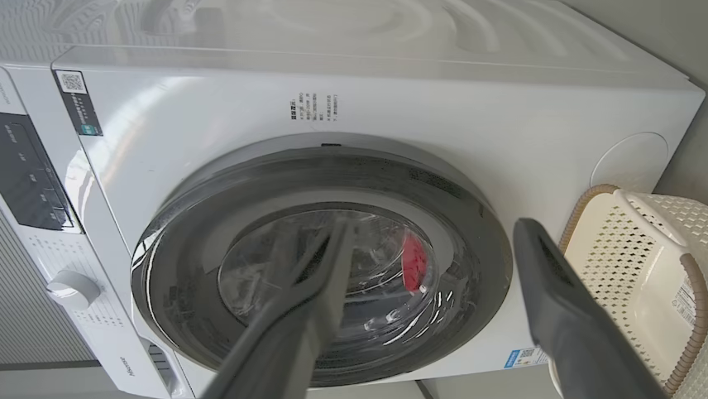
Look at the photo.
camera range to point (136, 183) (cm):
46.5
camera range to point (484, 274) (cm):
52.3
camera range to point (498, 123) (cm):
43.0
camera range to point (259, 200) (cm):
43.9
